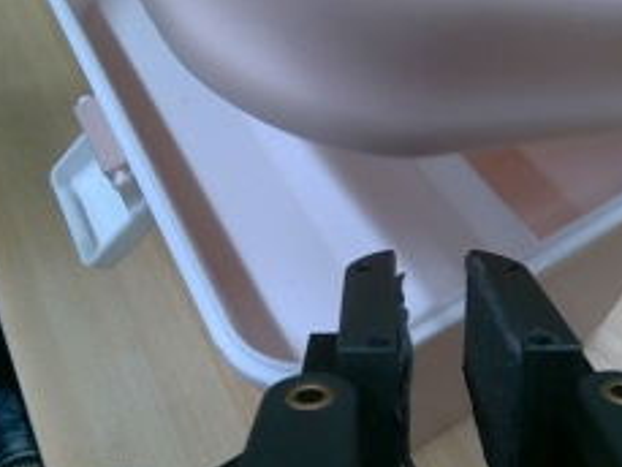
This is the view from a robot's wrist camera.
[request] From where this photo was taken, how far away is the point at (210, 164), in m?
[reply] ~0.204 metres
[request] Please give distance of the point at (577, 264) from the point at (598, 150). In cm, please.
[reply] ~4.3 centimetres
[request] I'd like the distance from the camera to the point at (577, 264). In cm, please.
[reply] ~15.4 centimetres
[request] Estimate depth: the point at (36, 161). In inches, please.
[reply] ~14.4 inches
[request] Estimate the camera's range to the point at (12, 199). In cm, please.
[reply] ~35.2 centimetres
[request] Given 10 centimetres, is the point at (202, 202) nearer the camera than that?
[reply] no
